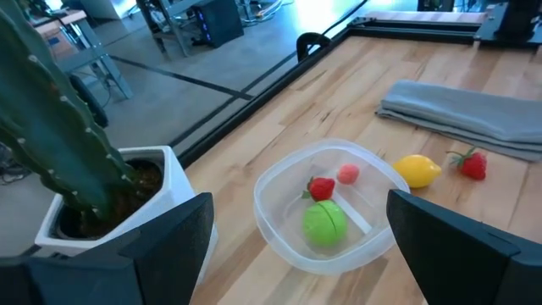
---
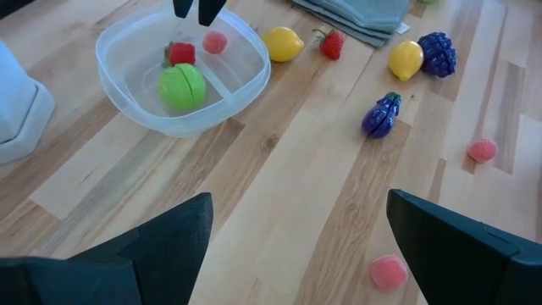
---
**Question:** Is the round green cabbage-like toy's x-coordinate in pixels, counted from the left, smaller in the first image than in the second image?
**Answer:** no

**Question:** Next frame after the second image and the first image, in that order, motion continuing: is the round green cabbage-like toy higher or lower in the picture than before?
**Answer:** lower

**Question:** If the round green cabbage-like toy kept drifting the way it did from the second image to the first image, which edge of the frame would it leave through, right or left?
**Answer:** right

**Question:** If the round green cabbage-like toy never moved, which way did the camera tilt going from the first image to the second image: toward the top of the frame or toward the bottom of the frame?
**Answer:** toward the bottom of the frame

